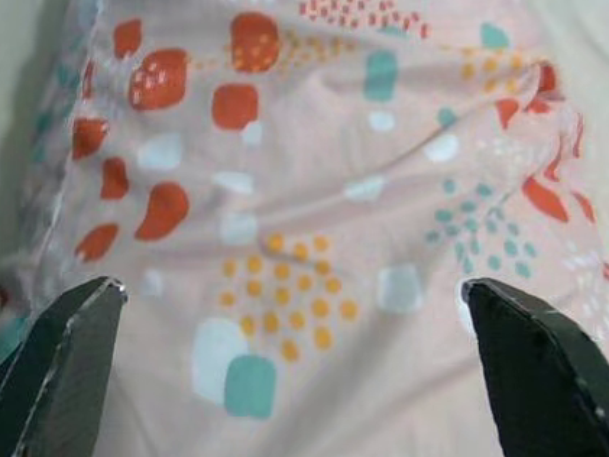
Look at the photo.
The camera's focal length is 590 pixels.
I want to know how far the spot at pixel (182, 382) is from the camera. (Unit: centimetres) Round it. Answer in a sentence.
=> The distance from the camera to the spot at pixel (182, 382) is 21 centimetres.
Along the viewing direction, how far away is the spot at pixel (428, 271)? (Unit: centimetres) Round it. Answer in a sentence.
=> Along the camera's viewing axis, the spot at pixel (428, 271) is 25 centimetres out.
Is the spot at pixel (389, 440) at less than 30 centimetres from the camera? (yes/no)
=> Yes.
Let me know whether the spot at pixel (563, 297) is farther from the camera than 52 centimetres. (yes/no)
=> No.
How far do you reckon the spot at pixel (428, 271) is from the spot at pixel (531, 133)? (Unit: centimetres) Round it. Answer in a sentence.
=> Taking depth into account, the spot at pixel (428, 271) and the spot at pixel (531, 133) are 11 centimetres apart.
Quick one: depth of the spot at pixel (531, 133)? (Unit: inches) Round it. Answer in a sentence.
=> From the lens, the spot at pixel (531, 133) is about 12 inches away.
